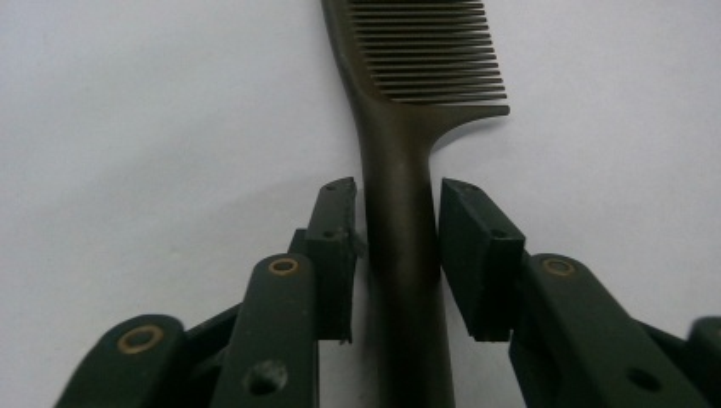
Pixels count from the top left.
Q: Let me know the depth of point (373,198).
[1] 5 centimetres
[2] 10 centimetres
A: 2
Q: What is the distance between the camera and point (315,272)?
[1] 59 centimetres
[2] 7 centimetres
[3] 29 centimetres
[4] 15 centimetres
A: 2
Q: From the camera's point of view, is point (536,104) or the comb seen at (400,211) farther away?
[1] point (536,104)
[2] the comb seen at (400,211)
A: 1
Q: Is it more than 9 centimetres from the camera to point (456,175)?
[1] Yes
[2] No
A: 1
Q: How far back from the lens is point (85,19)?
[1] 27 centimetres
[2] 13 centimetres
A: 2
